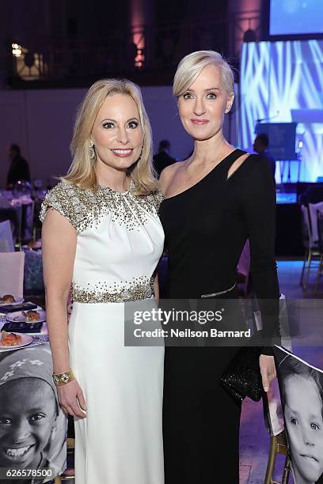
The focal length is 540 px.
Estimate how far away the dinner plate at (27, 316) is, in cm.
254.7
